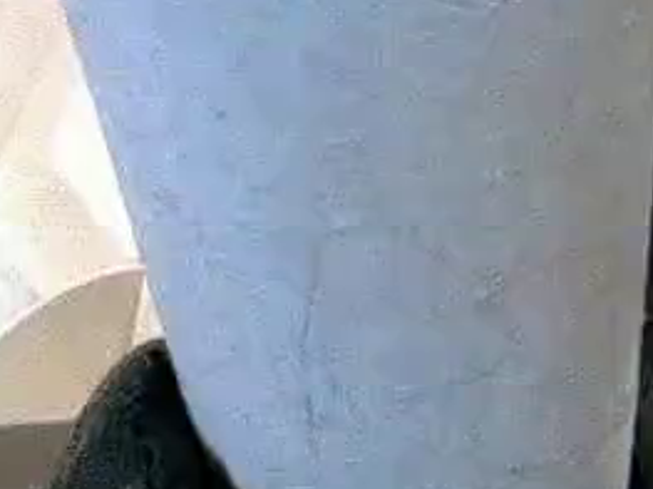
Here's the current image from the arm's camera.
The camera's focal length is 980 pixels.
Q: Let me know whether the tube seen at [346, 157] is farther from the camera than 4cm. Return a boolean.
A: True
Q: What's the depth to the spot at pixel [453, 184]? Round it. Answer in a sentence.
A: As far as I can tell, the spot at pixel [453, 184] is 6cm from the camera.
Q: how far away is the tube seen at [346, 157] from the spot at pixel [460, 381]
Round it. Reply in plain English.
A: Straight-line distance, the spot at pixel [460, 381] to the tube seen at [346, 157]: 2cm.
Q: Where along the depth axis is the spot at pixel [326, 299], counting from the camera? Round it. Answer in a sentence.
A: The image puts the spot at pixel [326, 299] at a depth of 7cm.
